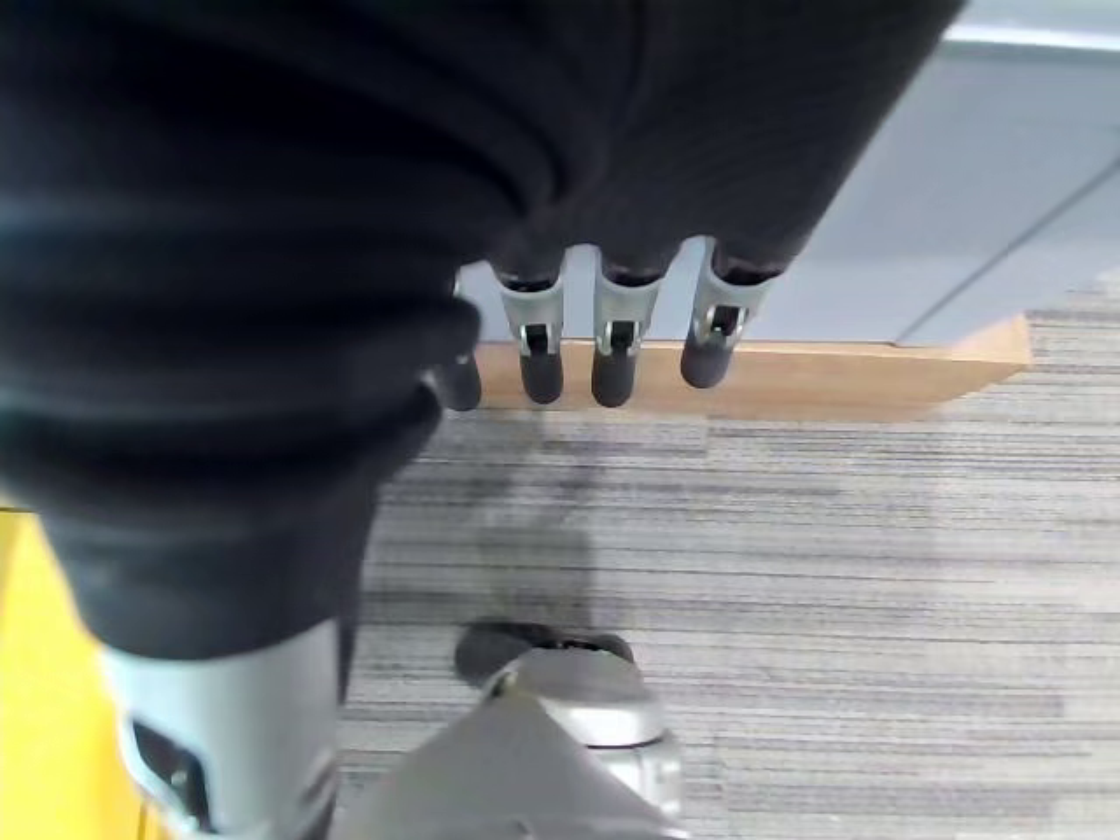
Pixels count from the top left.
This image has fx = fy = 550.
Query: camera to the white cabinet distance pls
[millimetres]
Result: ~269 mm
